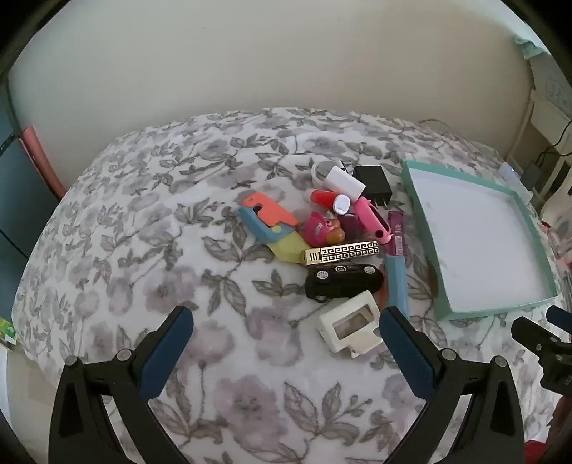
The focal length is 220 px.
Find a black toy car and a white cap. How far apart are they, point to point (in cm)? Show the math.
Black toy car: pixel (340, 281), depth ≈ 19.0 cm
White cap: pixel (342, 203), depth ≈ 22.1 cm
Gap across the image ≈ 7.6 cm
Depth gap = 22.1 - 19.0 = 3.1 cm
Distance = sqrt(gap across the image^2 + depth gap^2) = sqrt(7.6^2 + 3.1^2) = 8.2 cm
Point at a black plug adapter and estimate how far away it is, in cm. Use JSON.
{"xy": [378, 190], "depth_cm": 25.6}
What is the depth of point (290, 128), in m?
0.405
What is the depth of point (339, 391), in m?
0.160
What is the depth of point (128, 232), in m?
0.280
